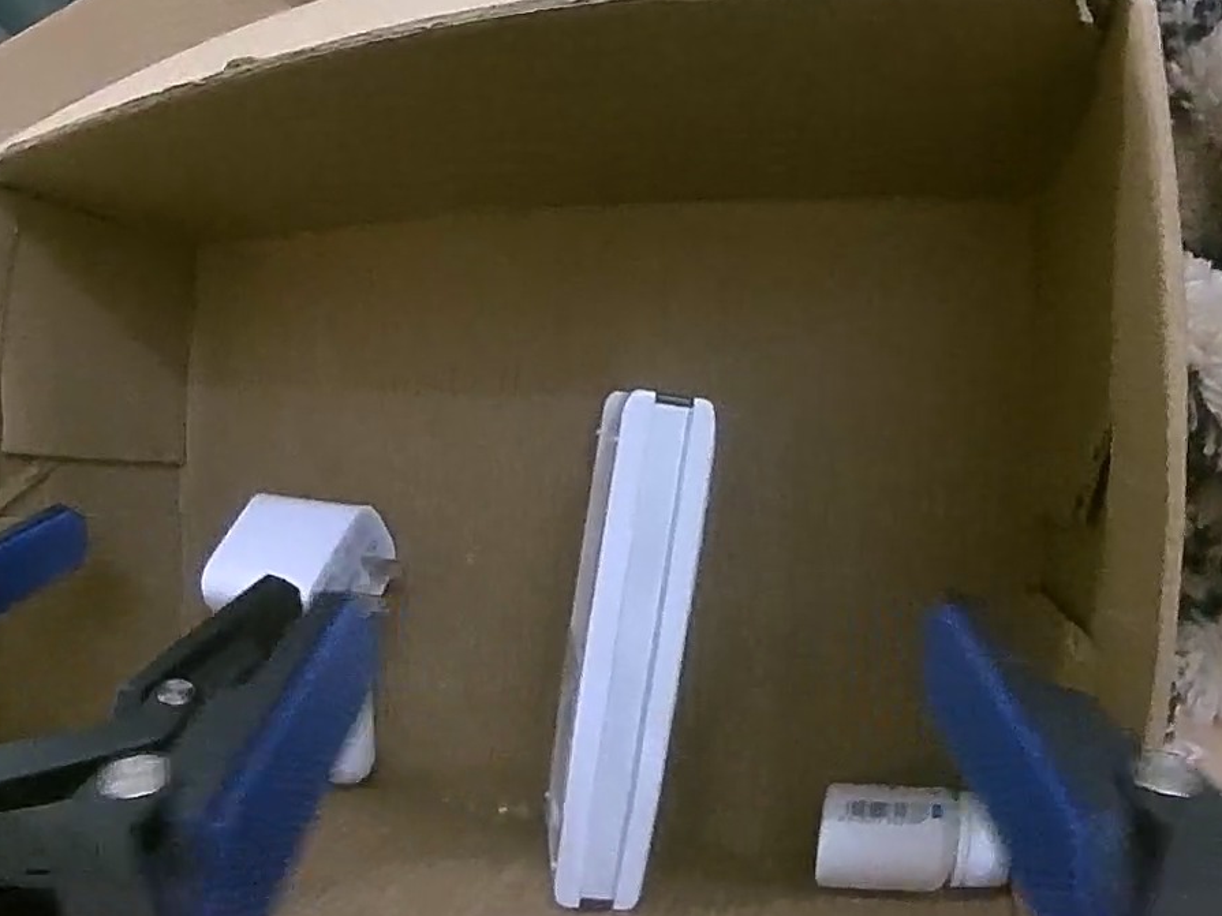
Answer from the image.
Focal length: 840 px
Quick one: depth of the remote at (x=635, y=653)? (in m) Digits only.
0.170
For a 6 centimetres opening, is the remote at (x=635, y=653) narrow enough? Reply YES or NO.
YES
